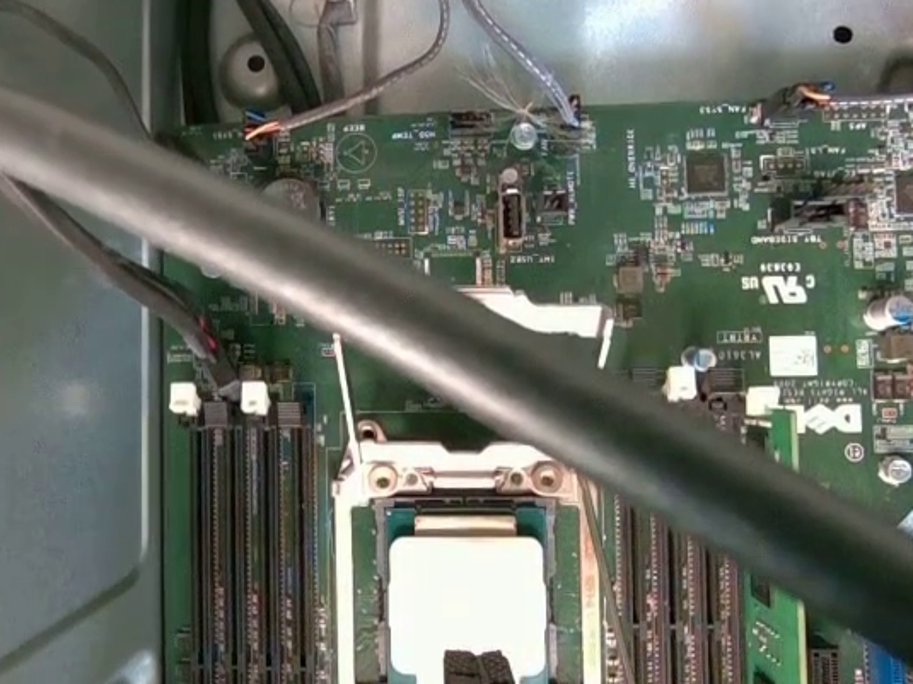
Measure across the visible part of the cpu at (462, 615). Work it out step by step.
Real span ≈ 4.4 cm
Endpoints: (388, 615), (546, 615)
Span in pixels = 546 − 388 = 158 px
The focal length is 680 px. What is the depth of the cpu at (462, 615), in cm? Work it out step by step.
Depth = focal length × real span ÷ span in pixels = 680 × 4.4 ÷ 158 = 18.9 cm
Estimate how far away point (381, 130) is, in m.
0.203
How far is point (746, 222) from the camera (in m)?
0.193
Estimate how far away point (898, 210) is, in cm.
19.0
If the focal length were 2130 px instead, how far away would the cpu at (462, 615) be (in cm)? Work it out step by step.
Depth = focal length × real span ÷ span in pixels = 2130 × 4.4 ÷ 158 = 59.3 cm
